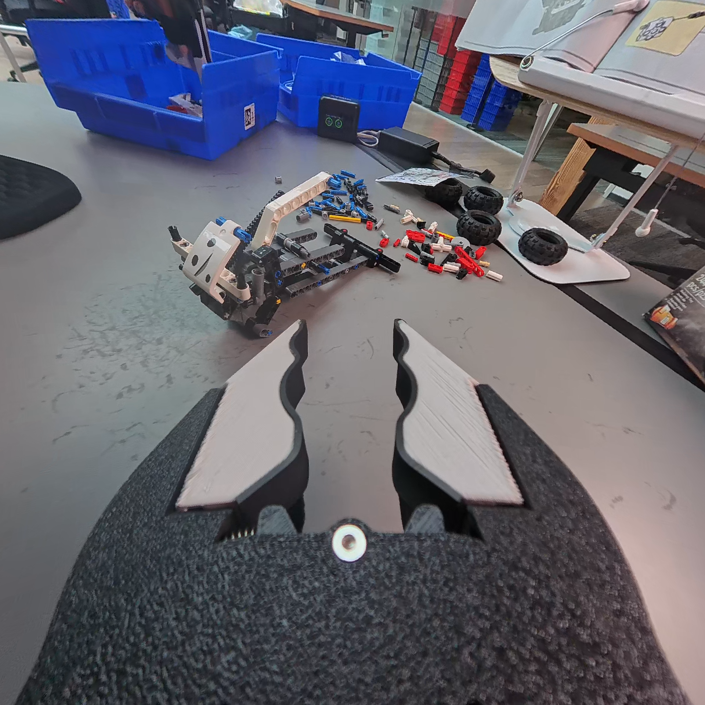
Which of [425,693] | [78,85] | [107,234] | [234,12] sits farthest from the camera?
[234,12]

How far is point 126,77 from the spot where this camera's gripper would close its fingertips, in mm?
623

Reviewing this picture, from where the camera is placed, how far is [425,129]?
354.7 cm

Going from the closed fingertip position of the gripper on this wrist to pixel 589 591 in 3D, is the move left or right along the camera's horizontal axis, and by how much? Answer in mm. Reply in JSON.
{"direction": "right", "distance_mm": 40}

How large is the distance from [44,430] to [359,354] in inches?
7.68

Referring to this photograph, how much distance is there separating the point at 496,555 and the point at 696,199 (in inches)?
71.82

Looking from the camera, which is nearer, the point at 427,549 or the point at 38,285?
the point at 427,549

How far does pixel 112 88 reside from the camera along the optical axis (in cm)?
44.3

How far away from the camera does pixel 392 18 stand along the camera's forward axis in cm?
437.8

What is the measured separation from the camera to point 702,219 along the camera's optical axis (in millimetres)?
1150

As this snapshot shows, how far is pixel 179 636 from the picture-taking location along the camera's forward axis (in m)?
0.041

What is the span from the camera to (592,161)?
53.61 inches

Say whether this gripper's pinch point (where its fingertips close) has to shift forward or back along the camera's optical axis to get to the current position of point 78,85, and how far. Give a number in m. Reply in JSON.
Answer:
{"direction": "forward", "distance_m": 0.245}

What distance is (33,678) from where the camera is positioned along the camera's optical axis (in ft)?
0.144

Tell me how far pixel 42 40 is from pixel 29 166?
7.70 inches

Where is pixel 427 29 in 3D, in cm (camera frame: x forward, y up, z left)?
(409.4, 446.4, -103.9)

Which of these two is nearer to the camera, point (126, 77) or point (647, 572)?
point (647, 572)

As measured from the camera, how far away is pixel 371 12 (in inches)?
180.55

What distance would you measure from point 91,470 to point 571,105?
0.527 m

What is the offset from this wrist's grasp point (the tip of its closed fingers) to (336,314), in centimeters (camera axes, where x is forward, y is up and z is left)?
(10.9, 1.9, 1.4)

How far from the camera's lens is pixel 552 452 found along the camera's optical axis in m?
0.072

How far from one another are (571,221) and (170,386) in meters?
3.040

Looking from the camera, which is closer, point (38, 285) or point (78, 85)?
point (38, 285)

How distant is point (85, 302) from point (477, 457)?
0.287 metres

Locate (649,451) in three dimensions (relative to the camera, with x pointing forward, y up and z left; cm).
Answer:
(21.9, -7.3, -22.0)

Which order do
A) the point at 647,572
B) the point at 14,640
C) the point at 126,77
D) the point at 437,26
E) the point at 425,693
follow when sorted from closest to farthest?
the point at 425,693 → the point at 14,640 → the point at 647,572 → the point at 126,77 → the point at 437,26

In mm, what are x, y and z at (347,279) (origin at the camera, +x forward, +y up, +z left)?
(296, 73, 5)
